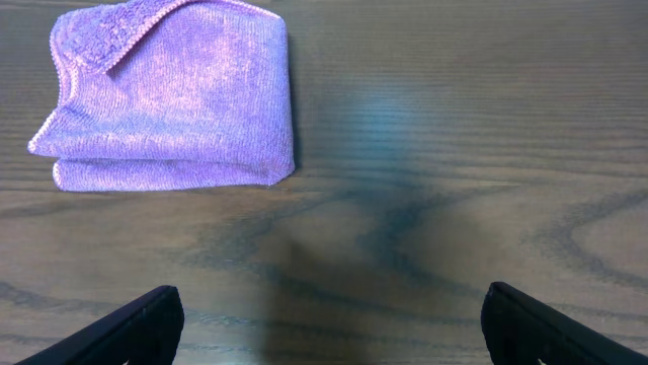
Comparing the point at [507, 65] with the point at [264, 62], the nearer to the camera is the point at [264, 62].
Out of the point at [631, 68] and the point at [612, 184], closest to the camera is the point at [612, 184].
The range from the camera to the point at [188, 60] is 206 mm.
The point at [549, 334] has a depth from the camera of 67 mm.
